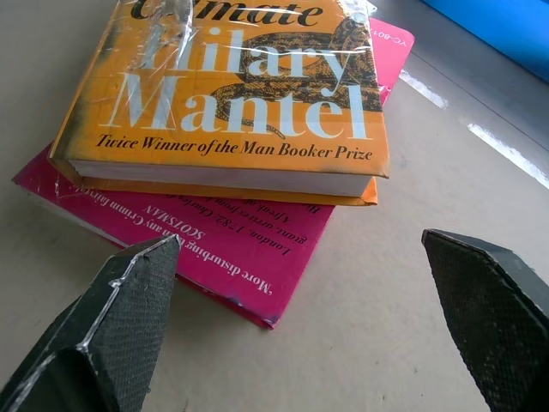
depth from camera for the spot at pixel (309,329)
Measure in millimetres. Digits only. 157
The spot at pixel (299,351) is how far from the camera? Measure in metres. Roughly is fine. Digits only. 0.15
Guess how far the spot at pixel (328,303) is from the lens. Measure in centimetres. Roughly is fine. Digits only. 16
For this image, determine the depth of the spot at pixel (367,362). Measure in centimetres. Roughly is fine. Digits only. 15
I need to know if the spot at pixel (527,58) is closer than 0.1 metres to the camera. no
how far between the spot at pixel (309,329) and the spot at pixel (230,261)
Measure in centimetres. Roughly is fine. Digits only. 5
